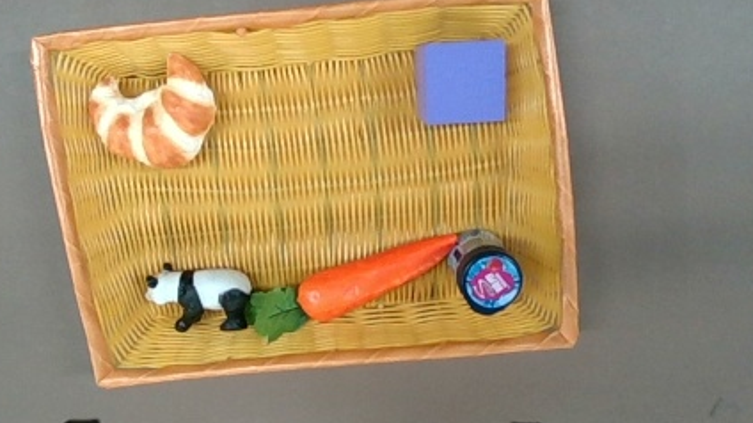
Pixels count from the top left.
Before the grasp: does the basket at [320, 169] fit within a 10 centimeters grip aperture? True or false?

false

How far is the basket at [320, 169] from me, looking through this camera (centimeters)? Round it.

Close to 59 centimeters.

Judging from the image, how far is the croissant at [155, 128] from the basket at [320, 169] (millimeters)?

roughly 140 millimeters

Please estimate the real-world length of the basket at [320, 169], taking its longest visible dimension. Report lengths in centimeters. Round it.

Maybe 40 centimeters.

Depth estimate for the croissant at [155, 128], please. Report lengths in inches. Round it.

Depth: 21 inches.

